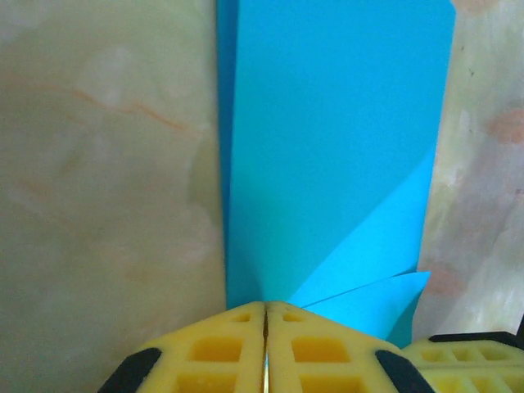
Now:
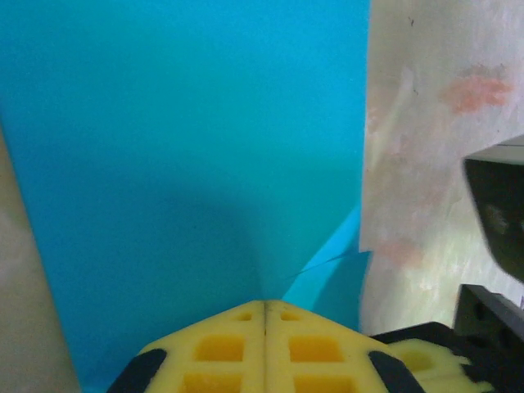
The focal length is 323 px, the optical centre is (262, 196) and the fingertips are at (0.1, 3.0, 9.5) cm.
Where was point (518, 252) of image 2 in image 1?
out of view
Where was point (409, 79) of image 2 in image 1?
[466, 120]
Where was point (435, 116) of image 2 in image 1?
[487, 151]
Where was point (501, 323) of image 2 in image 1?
out of view
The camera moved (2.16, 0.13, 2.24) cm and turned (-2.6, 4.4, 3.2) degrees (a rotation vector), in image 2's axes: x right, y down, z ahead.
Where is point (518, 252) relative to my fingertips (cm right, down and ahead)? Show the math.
Same point in image 1: out of view, so can't triangulate
Depth ≈ 9.9 cm
Right of the camera ≈ 8.0 cm
Down from the camera ≈ 1.7 cm
From the fingertips = (right, down, depth) - fingertips = (8.0, 1.7, 9.9) - (0.1, 3.0, 9.5) = (7.9, -1.3, 0.4) cm
Would the fingertips close on that exact spot? no
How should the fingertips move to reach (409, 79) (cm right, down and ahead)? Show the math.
Same point in image 1: (466, 120)
Lens distortion: small, but the parallax is too slight for a reliable depth
Depth ≈ 14.0 cm
Right of the camera = (x - centre x) * depth / focal length = (409 - 262) * 14.0 / 323 = 6.4 cm
Down from the camera = (y - centre y) * depth / focal length = (79 - 196) * 14.0 / 323 = -5.1 cm
From the fingertips = (right, down, depth) - fingertips = (6.4, -5.1, 14.0) - (0.1, 3.0, 9.5) = (6.3, -8.1, 4.5) cm
Would the fingertips close on that exact spot? no
